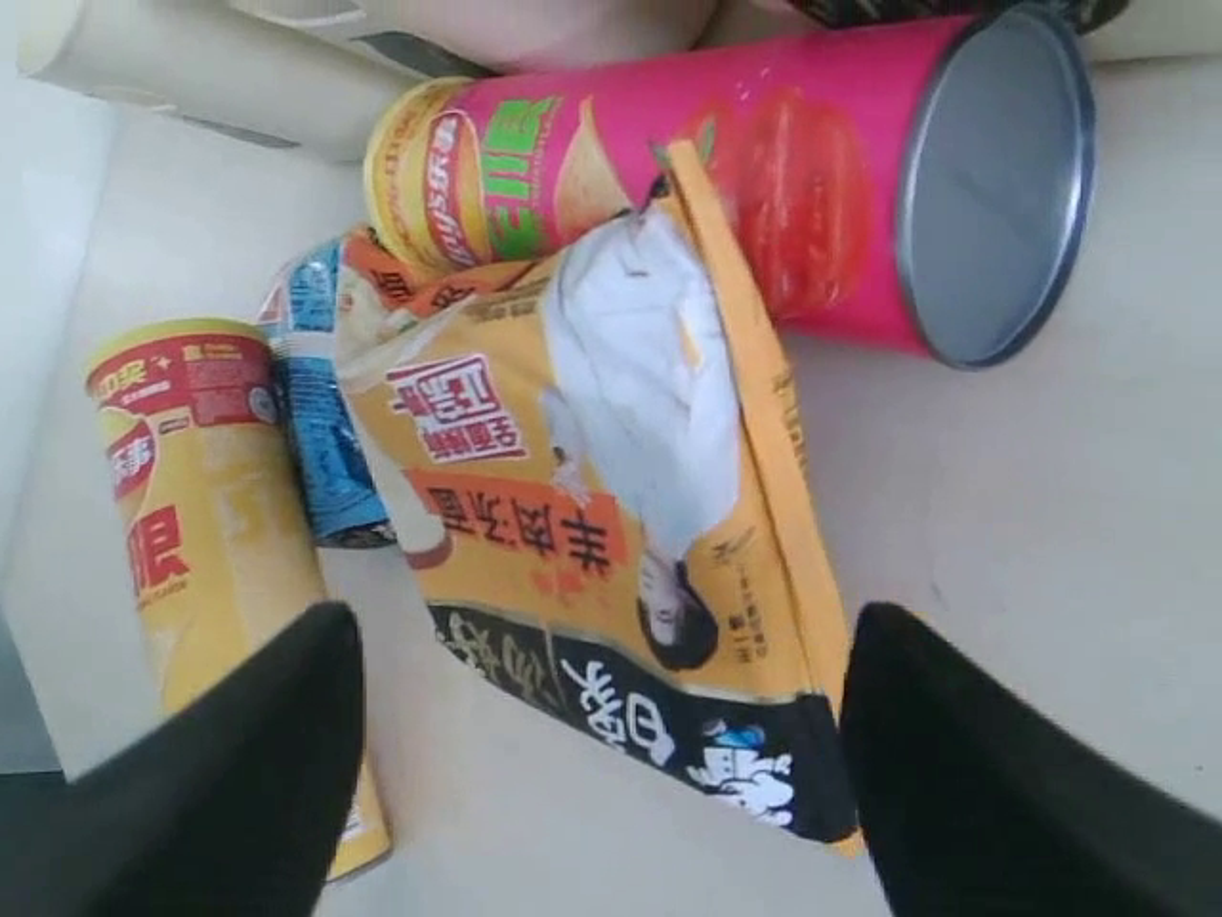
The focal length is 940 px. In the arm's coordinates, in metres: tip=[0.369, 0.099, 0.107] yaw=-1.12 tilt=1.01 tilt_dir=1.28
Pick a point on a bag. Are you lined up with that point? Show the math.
Bag: at (611, 516)
Spot straight below the gripper: (1016, 674)
Error right in the picture ≈ -0.051 m
Error up in the picture ≈ 0.029 m
Picture right, in the arm's axes = (cos(yaw), sin(yaw)) = (cos(-1.12), sin(-1.12)) = (0.436, -0.900)
Picture up, in the arm's axes = (-sin(yaw), cos(yaw)) = (0.900, 0.436)
Move = error right × picture right + error up × picture up = -0.051 × (0.436, -0.900) + 0.029 × (0.900, 0.436) = (0.004, 0.059) m
Goal = tip + move = (0.369, 0.099) + (0.004, 0.059) = (0.373, 0.158) m
Length of the move = √(0.004² + 0.059²) = 0.059 m
Lined up (within 0.02 m)? 0.059 ≥ 0.02, so no
